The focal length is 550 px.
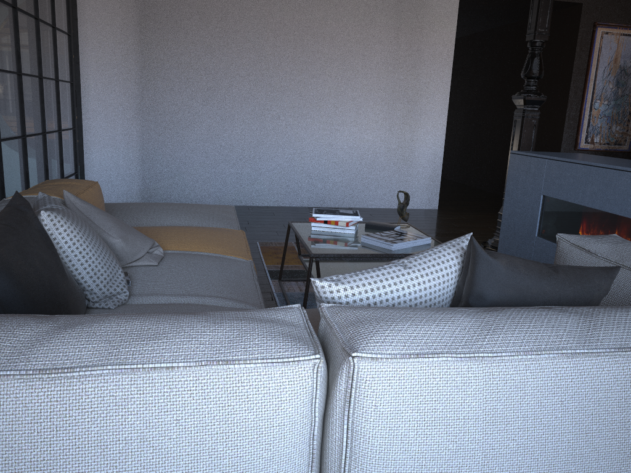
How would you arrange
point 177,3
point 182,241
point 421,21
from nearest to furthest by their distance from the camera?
point 182,241 → point 177,3 → point 421,21

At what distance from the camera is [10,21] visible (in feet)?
10.4

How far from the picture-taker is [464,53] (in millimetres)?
9149

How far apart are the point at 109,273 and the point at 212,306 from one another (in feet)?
1.16

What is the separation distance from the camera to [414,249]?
9.02 ft

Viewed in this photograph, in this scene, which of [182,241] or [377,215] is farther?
[377,215]

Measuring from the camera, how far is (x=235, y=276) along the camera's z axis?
2217 mm

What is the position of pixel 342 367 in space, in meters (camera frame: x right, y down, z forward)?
(0.05, 0.23, 0.98)

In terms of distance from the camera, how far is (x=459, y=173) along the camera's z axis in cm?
933

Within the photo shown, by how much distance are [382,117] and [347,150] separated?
0.54m

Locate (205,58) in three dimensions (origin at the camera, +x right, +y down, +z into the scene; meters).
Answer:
(-1.14, -1.88, 5.65)

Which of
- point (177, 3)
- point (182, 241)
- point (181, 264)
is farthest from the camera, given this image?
point (177, 3)

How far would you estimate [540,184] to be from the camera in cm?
384

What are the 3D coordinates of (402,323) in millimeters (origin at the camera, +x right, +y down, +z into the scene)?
(168, 160, 1056)

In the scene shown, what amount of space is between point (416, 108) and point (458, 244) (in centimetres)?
506

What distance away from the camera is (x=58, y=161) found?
4.16m

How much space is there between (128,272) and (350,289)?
46.3 inches

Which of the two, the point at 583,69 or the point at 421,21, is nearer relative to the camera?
the point at 421,21

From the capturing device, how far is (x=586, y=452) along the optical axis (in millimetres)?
1046

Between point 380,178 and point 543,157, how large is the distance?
2.62 m

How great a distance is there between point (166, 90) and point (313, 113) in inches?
61.9

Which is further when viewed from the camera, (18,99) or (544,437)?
(18,99)

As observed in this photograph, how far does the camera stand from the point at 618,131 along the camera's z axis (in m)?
6.65
